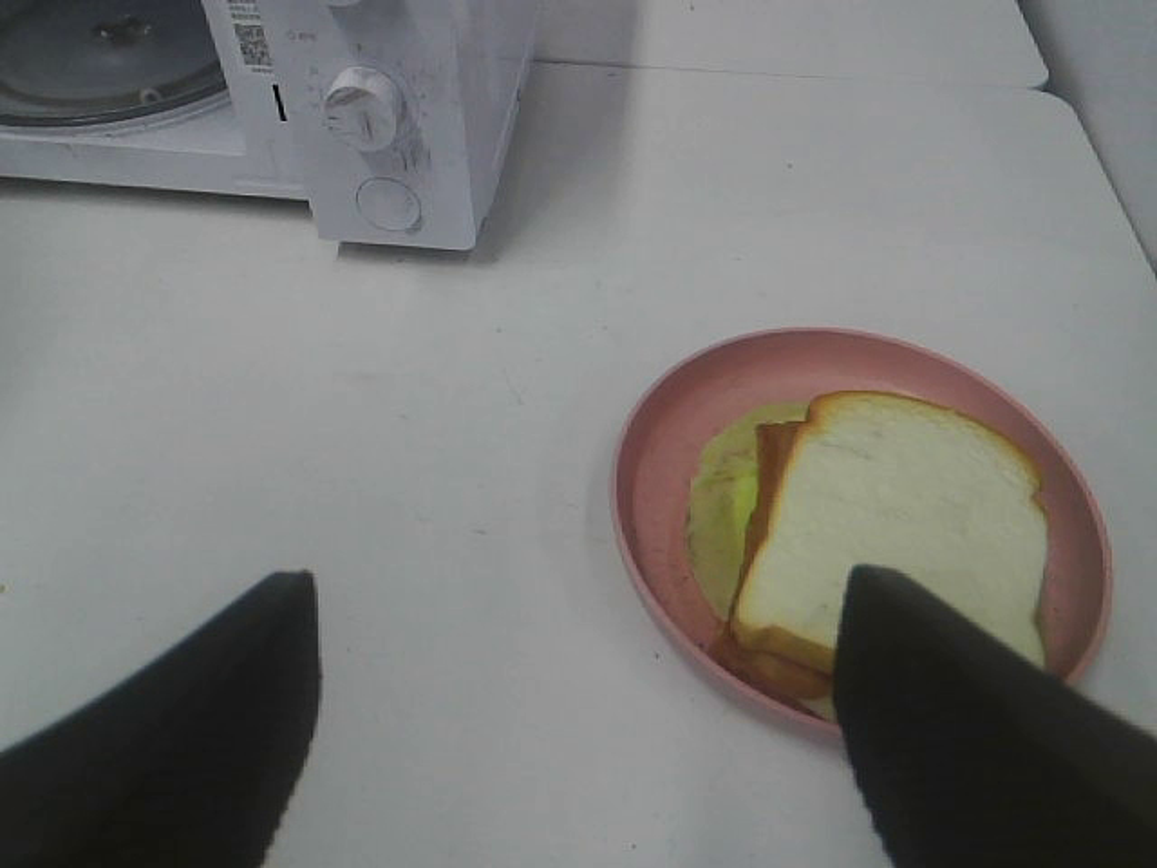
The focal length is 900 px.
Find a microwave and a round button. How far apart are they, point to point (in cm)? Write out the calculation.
Microwave: at (371, 109), depth ≈ 43.7 cm
Round button: at (387, 203), depth ≈ 49.9 cm
Offset in the image plane ≈ 3.2 cm
Depth offset = 49.9 - 43.7 = 6.2 cm
Distance = √(offset in the image plane² + depth offset²) = √(3.2² + 6.2²) = 7.0 cm
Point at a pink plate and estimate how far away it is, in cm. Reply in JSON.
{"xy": [705, 393], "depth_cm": 44.9}
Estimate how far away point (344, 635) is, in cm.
38.1
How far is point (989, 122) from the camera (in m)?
0.639
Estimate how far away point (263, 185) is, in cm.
50.2
